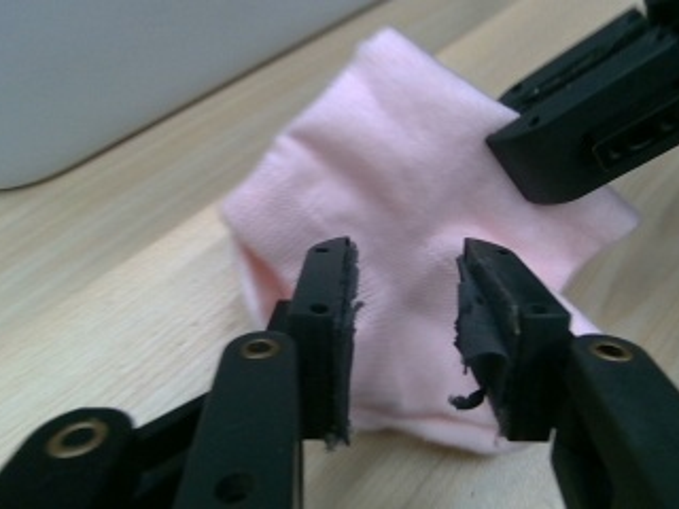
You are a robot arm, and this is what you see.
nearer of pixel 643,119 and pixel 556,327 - Pixel 556,327
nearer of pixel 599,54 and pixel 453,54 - Pixel 599,54
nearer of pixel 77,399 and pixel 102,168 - Pixel 77,399
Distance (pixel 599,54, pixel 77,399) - 15.1 cm
